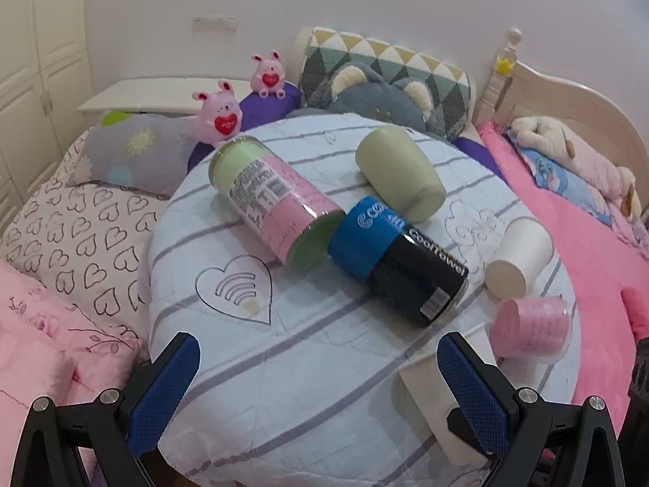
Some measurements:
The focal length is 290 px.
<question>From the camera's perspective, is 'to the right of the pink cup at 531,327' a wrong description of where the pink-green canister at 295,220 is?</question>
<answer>yes</answer>
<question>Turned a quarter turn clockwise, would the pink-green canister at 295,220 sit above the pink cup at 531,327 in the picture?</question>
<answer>yes</answer>
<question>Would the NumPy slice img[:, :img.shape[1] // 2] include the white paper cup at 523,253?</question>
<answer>no</answer>
